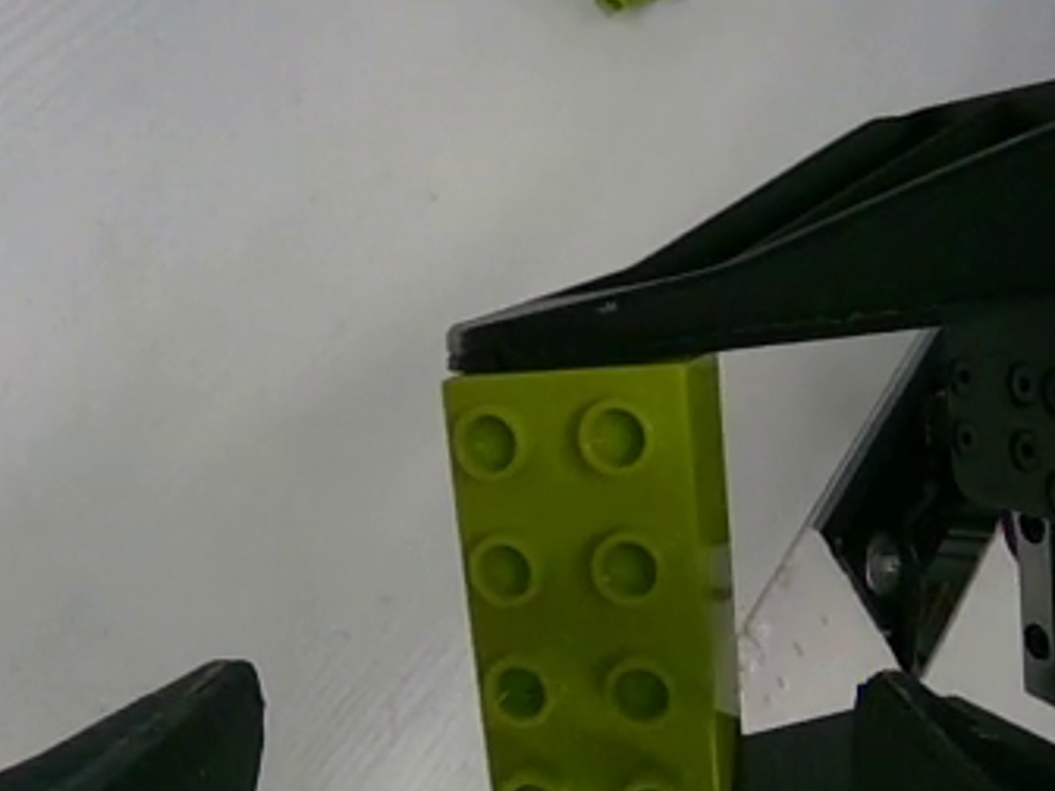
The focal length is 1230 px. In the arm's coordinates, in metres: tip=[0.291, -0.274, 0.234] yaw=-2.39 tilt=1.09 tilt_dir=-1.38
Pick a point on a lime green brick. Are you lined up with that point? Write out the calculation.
Lime green brick: at (588, 472)
Spot straight below the gripper: (483, 682)
Offset right in the picture ≈ 0.004 m
Offset up in the picture ≈ 0.026 m
Picture right, in the arm's axes = (cos(yaw), sin(yaw)) = (cos(-2.39), sin(-2.39)) = (-0.731, -0.683)
Picture up, in the arm's axes = (-sin(yaw), cos(yaw)) = (0.683, -0.731)
Move = offset right × picture right + offset up × picture up = 0.004 × (-0.731, -0.683) + 0.026 × (0.683, -0.731) = (0.015, -0.022) m
New position = tip + move = (0.291, -0.274) + (0.015, -0.022) = (0.306, -0.296) m
Length of the move = √(0.015² + (-0.022)²) = 0.027 m
Lined up (within 0.02 m)? 0.027 ≥ 0.02, so no
